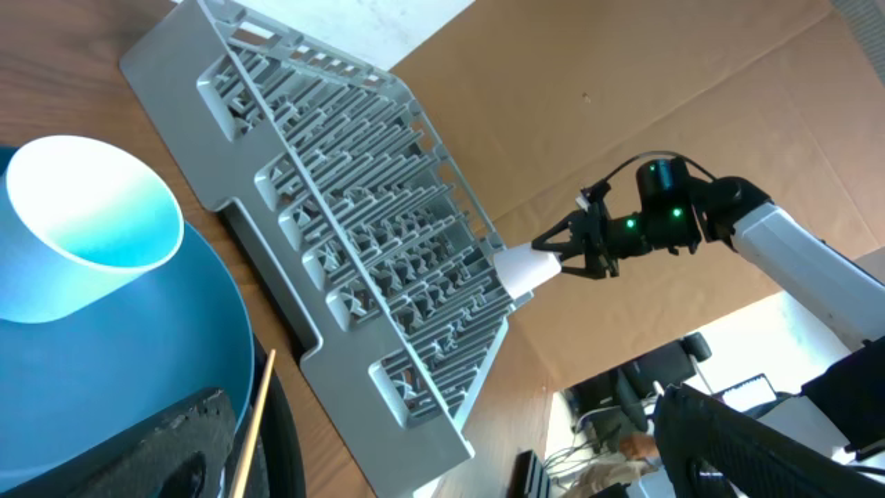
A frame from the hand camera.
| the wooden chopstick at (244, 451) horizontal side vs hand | left |
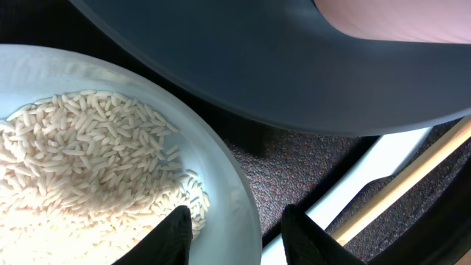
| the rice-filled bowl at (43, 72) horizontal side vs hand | left |
